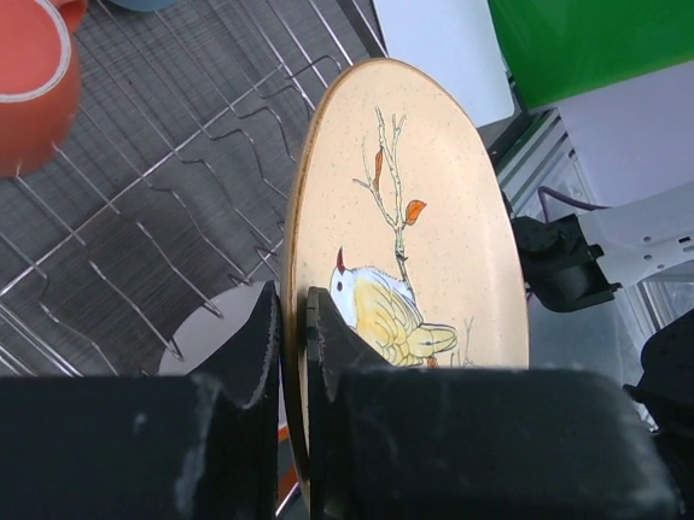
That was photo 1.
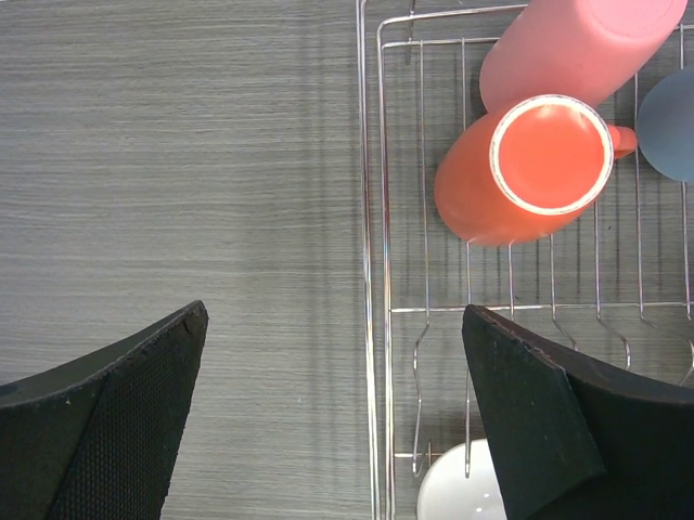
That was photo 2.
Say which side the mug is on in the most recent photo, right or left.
Right
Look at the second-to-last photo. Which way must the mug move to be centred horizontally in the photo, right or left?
Right
